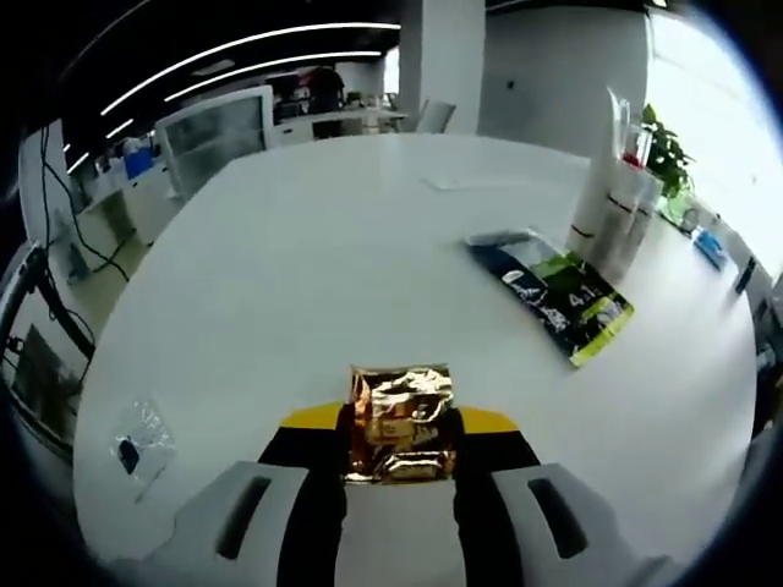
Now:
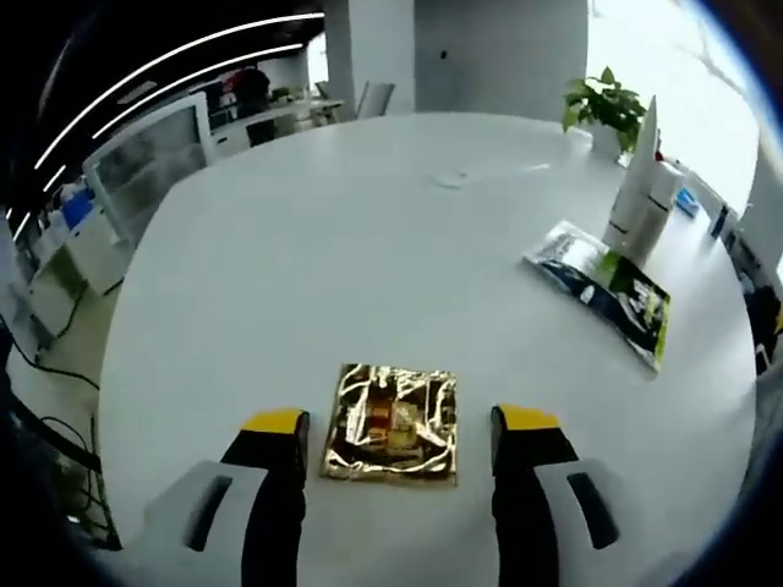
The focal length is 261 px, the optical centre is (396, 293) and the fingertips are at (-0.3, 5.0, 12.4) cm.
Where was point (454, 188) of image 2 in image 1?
[442, 192]
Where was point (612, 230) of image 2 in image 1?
[574, 234]
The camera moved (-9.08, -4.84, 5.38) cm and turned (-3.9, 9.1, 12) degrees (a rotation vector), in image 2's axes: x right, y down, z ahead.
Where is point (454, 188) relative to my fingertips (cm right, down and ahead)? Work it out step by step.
In image 1: (442, 192)
Lens distortion: small
Without the rotation = (442, 192) rotated by (3.9, -9.1, -12) degrees = (377, 169)
Parallax in x = 377 - 454 = -77 px
Pixels from centre = 377 - 396 = -19 px
Depth = (focal length * move right - pixels from centre * move ahead) / parallax = (261 * (-9.08) - (-19) * 5.38) / (-77) = (-2369.88 - (-102.22)) / (-77) = -2267.66 / (-77) = 29.5 cm
Right of the camera: about 7.1 cm
Down from the camera: about -12.8 cm
From the fingertips = (right, down, depth) - fingertips = (7.1, -12.8, 29.5) - (-0.3, 5.0, 12.4) = (7.4, -17.8, 17.1) cm
Would the fingertips close on that exact spot? no
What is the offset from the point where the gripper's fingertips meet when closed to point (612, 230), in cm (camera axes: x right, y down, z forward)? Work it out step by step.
In image 1: (574, 234)
Lens distortion: too large to triangulate
Estimated depth: about 18.9 cm
Right of the camera: about 21.8 cm
Down from the camera: about -6.4 cm
From the fingertips = (right, down, depth) - fingertips = (21.8, -6.4, 18.9) - (-0.3, 5.0, 12.4) = (22.1, -11.4, 6.5) cm
Would the fingertips close on that exact spot? no
